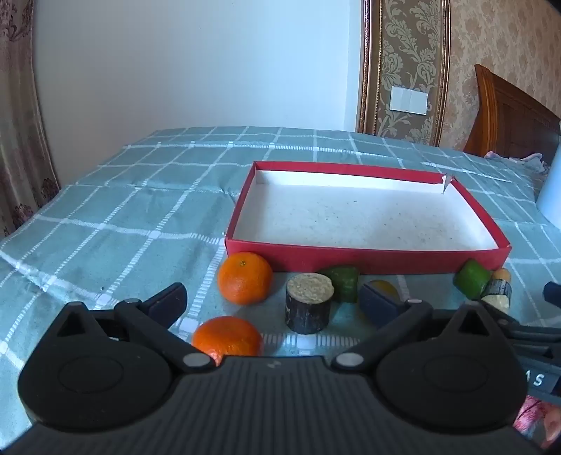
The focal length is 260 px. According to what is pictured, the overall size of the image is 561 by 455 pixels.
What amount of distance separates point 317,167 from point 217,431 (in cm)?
36.2

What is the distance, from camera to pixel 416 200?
0.346 meters

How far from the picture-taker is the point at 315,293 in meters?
0.173

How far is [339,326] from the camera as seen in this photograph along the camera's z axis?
0.611 feet

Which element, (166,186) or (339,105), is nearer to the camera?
(166,186)

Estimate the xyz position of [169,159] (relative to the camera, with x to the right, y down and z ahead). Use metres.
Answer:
(-0.209, -0.125, 0.487)

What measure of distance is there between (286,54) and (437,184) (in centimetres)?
67.9

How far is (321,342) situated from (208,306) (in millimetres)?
95

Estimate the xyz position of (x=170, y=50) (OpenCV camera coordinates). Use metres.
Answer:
(-0.348, -0.578, 0.695)

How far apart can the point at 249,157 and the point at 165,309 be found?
0.411m

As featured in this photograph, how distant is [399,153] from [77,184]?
0.689m

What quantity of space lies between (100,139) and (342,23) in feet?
3.253

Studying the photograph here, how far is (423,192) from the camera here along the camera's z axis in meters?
0.367

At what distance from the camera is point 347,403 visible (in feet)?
0.147

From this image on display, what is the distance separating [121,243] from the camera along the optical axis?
0.268 meters

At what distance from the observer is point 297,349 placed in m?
0.170

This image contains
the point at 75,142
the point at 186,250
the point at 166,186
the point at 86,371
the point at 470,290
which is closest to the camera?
the point at 86,371

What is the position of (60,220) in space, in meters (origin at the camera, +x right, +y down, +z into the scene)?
(-0.328, -0.002, 0.304)

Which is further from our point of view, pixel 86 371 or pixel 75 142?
pixel 75 142

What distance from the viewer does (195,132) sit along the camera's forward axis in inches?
25.97

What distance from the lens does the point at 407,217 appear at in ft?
1.028

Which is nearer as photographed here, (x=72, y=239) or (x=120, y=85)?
(x=72, y=239)

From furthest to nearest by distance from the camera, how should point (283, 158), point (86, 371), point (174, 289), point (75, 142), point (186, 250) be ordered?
point (75, 142)
point (283, 158)
point (186, 250)
point (174, 289)
point (86, 371)
